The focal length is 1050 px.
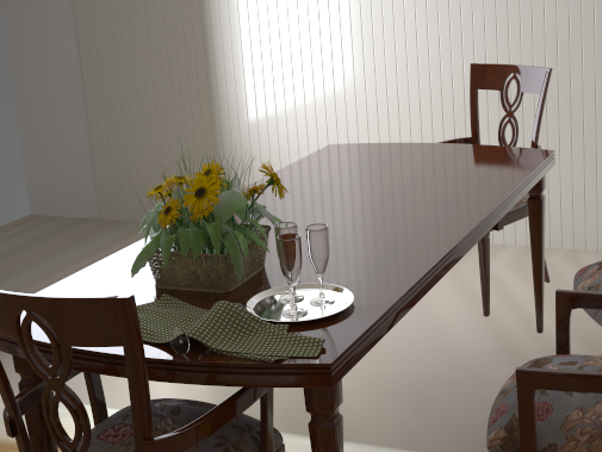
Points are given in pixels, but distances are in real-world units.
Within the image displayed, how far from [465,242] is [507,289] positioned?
189 centimetres

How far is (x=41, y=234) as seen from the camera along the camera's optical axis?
549 centimetres

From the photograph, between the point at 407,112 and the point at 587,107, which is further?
the point at 407,112

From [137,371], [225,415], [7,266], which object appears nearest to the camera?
[137,371]

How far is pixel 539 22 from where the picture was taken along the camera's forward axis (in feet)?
14.2

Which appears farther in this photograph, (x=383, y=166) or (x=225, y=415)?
(x=383, y=166)

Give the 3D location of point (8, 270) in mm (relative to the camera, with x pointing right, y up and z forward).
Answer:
(-1323, -195, 4952)

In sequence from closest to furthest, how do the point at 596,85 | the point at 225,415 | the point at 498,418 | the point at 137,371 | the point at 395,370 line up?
the point at 137,371, the point at 225,415, the point at 498,418, the point at 395,370, the point at 596,85

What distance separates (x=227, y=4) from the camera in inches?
196

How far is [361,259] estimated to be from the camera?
222cm

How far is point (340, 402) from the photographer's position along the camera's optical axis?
1819 millimetres

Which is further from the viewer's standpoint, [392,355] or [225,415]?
[392,355]

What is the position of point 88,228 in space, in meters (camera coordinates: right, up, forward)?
(-1.08, -0.01, 5.53)

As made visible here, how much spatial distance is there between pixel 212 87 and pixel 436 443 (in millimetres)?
2614

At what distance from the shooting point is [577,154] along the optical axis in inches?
174

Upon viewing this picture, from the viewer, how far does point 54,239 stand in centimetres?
539

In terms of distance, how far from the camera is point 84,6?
17.5 feet

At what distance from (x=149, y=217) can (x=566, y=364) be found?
870 millimetres

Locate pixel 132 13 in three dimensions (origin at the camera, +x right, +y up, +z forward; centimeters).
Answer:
(-83, 105, 523)

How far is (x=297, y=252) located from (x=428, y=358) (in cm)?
179

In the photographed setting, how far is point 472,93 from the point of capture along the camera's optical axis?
362 cm

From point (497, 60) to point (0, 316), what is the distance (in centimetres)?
320

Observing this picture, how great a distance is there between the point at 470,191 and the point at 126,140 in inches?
122
